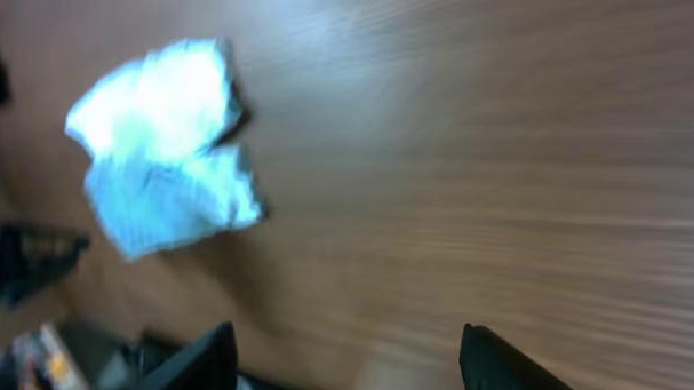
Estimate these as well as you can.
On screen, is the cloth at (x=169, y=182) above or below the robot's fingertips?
above
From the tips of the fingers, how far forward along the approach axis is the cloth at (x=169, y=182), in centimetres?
around 28.1 centimetres
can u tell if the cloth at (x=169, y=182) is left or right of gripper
left
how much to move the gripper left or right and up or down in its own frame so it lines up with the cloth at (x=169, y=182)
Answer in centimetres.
19.5 centimetres to the left and 6.5 centimetres down
